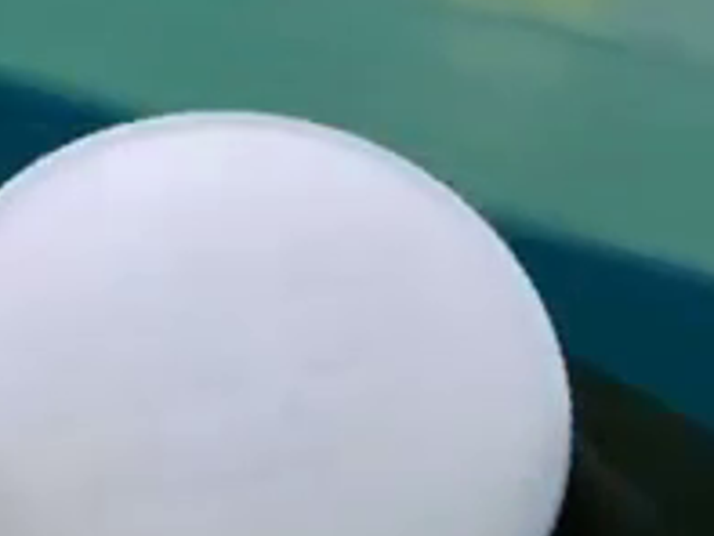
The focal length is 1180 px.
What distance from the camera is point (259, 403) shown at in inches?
3.04

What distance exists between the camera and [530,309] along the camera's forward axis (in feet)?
0.277

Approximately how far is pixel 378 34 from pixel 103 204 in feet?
0.265

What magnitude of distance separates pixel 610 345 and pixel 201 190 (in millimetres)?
69

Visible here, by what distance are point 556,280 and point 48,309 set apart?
69mm

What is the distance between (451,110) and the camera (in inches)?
6.41

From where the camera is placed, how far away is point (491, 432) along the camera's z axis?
0.079m

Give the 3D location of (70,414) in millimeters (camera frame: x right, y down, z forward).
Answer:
(-18, 9, 75)

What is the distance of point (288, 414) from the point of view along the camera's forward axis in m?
0.077

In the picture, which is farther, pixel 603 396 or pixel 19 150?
pixel 19 150

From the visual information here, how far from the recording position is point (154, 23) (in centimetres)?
16.4

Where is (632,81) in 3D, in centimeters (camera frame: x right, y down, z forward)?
(3.3, -2.3, 15.3)

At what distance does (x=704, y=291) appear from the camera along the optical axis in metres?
0.127

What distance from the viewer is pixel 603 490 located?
0.075m

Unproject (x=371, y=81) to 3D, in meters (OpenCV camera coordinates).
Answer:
(0.001, -0.025, 0.162)

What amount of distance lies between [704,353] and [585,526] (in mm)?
64

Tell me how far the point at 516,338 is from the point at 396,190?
0.044 feet

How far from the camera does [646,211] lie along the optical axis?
0.170 metres

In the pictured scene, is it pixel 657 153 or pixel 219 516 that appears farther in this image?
pixel 657 153

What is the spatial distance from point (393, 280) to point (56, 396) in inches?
0.95

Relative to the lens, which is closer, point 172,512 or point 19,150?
point 172,512
